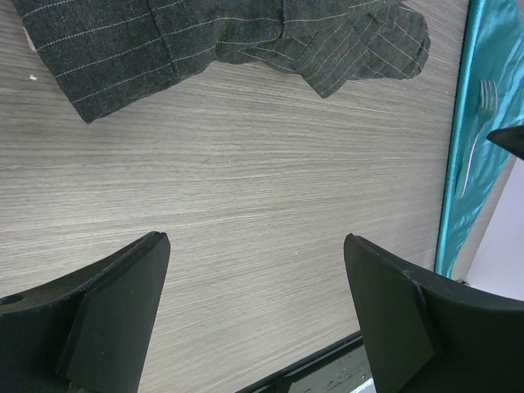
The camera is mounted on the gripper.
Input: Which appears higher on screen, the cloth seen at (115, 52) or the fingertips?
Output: the cloth seen at (115, 52)
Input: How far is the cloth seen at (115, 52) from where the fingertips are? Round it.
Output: approx 10 cm
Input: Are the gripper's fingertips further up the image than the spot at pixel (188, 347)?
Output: yes
